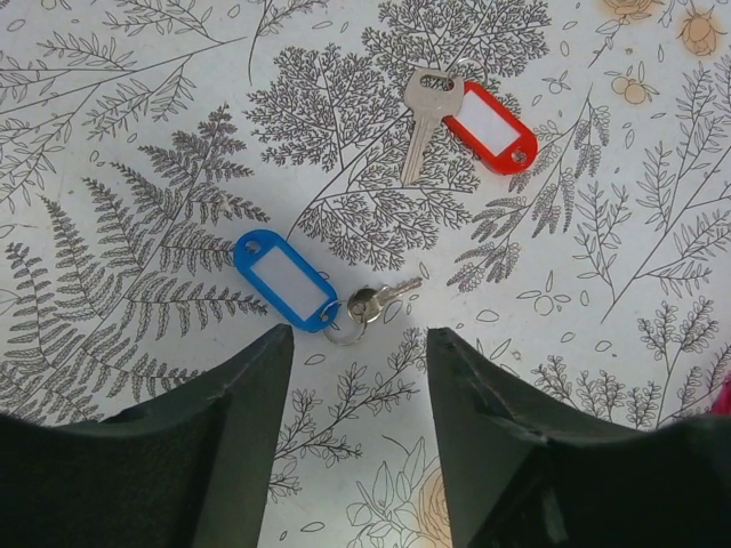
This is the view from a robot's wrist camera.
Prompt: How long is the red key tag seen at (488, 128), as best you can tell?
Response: roughly 39 millimeters

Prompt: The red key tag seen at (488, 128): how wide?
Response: roughly 23 millimeters

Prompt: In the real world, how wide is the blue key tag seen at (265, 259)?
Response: roughly 22 millimeters

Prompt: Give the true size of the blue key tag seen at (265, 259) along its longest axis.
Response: roughly 49 millimeters

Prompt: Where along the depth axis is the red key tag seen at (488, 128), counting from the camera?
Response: roughly 188 millimeters

